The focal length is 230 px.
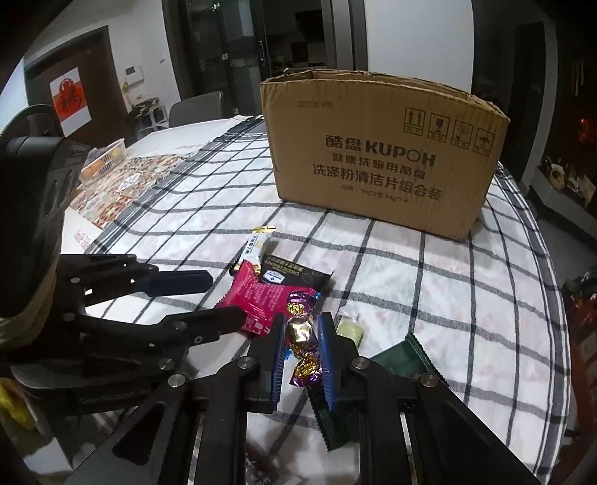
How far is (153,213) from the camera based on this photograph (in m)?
0.313

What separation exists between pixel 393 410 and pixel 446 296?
0.161m

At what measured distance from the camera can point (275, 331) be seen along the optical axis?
0.332 ft

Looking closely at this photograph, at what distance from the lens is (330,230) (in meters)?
0.243

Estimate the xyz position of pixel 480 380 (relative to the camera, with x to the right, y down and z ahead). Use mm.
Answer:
(140, 97, 120)

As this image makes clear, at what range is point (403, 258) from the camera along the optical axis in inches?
8.23

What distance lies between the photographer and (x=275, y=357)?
0.084m

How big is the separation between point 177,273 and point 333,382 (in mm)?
129

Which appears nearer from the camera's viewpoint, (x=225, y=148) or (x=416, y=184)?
(x=416, y=184)

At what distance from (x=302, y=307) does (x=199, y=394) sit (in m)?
0.080

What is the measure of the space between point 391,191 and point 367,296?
0.106 metres

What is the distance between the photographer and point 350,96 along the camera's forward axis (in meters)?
0.152

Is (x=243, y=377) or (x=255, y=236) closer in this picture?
(x=243, y=377)

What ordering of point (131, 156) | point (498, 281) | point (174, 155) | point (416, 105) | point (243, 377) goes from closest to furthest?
1. point (243, 377)
2. point (416, 105)
3. point (498, 281)
4. point (174, 155)
5. point (131, 156)

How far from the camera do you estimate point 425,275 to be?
0.632 feet

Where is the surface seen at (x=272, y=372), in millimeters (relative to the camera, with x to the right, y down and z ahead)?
(-11, 42, 76)

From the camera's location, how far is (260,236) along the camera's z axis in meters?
0.221

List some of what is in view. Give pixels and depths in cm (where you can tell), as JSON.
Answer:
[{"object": "pale green sweet", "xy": [350, 330], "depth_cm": 16.5}, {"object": "white basket", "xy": [103, 160]}, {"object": "dark green packet", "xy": [401, 358], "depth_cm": 14.0}]
